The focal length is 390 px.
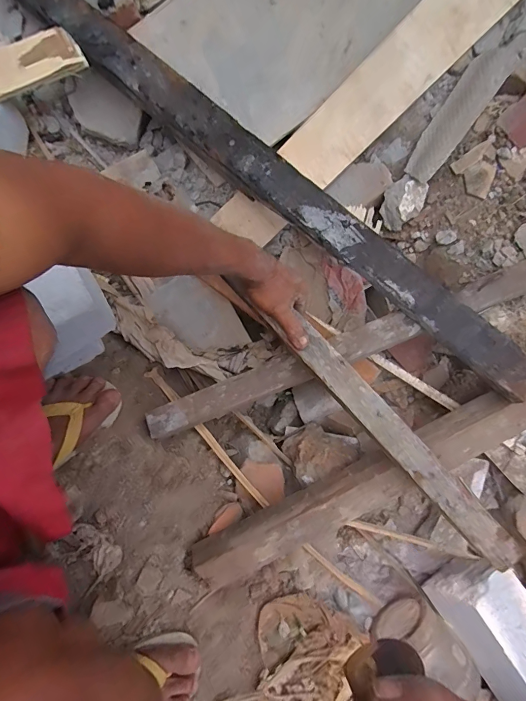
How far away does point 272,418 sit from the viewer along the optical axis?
677 millimetres

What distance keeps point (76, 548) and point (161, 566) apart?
0.362 feet

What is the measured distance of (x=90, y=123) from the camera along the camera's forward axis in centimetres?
68.1

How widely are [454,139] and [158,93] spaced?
1.477 ft

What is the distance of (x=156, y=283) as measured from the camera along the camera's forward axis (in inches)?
25.67

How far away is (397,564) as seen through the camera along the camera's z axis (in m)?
0.59

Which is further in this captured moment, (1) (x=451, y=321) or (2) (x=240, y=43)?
(2) (x=240, y=43)

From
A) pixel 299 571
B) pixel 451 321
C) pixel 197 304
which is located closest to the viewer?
pixel 451 321

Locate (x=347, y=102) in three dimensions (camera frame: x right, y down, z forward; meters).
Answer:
(0.138, -0.400, 0.638)

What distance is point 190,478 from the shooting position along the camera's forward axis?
0.58m

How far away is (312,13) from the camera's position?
0.66m

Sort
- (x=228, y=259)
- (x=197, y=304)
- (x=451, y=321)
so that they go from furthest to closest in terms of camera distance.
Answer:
(x=197, y=304)
(x=451, y=321)
(x=228, y=259)

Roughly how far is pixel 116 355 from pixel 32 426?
1.285 feet

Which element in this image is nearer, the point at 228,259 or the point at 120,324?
the point at 228,259

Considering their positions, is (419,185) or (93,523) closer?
(93,523)

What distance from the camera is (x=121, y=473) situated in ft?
1.79

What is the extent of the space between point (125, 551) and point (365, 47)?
86.5 centimetres

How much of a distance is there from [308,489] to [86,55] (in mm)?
723

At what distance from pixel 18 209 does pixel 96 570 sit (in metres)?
0.47

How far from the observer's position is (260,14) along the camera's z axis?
66.7 centimetres

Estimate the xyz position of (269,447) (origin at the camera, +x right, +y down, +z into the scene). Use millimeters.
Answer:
(10, 155, 608)

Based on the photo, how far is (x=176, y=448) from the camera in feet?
1.91

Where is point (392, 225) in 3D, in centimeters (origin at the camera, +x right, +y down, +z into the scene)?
(20.9, -19.9, 62.9)
